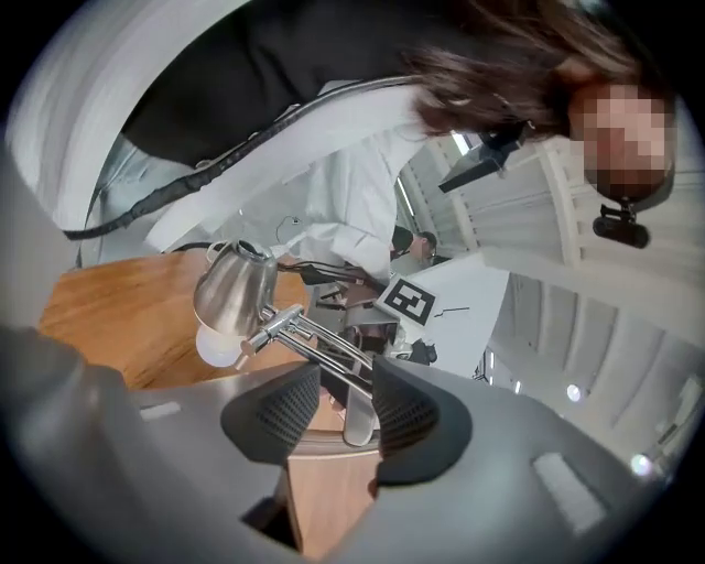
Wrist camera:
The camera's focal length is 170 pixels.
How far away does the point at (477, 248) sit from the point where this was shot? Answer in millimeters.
2688 millimeters
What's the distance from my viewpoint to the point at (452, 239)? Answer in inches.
143.8 inches
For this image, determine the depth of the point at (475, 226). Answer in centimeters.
256.7 centimeters
